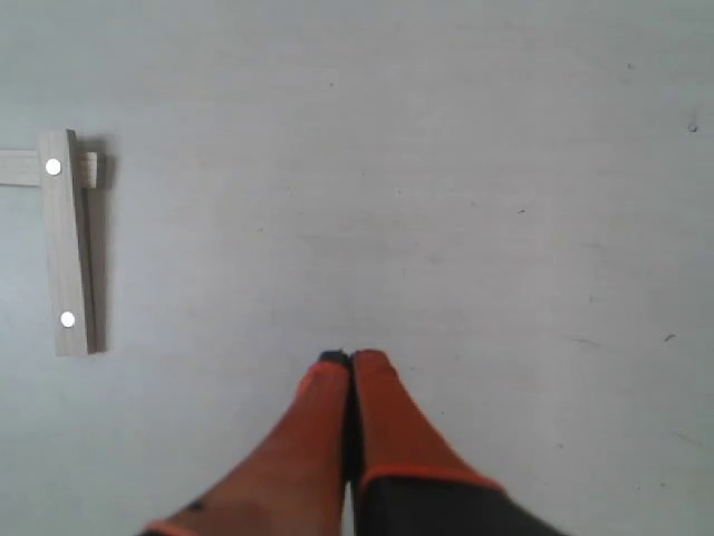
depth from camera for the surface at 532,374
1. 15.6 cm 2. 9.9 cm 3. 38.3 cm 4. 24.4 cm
4.
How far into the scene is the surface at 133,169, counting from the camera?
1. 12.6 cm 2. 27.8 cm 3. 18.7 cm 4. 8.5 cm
2.
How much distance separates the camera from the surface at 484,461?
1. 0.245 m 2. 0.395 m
1.
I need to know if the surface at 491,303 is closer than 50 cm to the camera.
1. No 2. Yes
2.
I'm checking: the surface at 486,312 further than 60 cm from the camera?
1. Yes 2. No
2.
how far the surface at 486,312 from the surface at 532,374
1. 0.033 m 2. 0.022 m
1.
